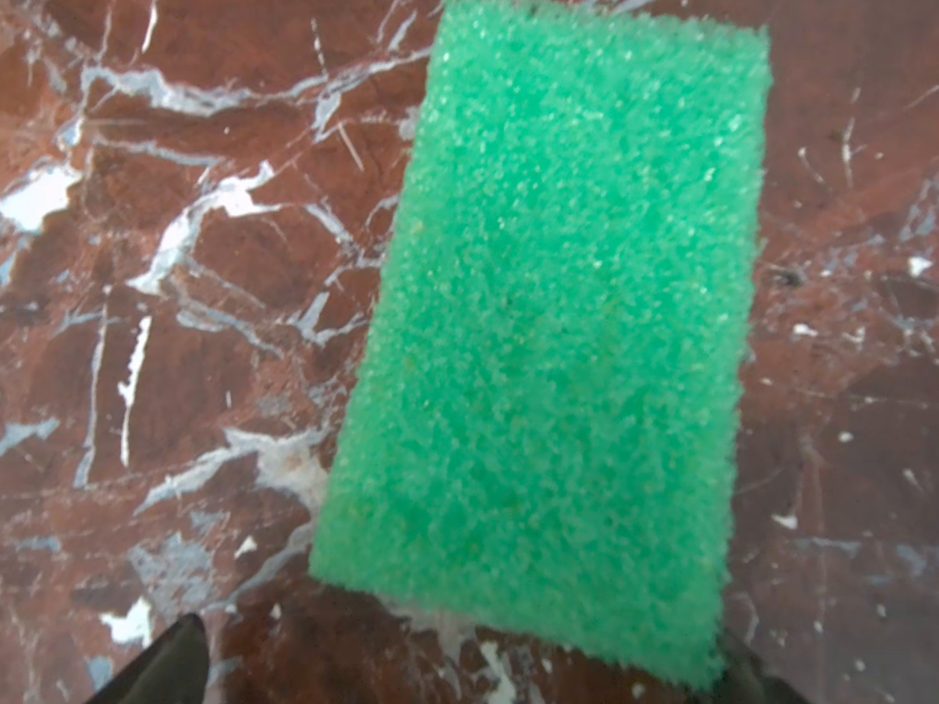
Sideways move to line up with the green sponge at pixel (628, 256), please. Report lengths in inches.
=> right 1.4
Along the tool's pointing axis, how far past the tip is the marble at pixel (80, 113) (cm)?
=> 8.2
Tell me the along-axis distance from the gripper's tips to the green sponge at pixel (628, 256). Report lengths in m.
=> 0.032
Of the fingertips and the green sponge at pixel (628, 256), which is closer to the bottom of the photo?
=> the fingertips
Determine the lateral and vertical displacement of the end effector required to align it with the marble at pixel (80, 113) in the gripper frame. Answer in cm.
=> left 9.6, then up 8.1
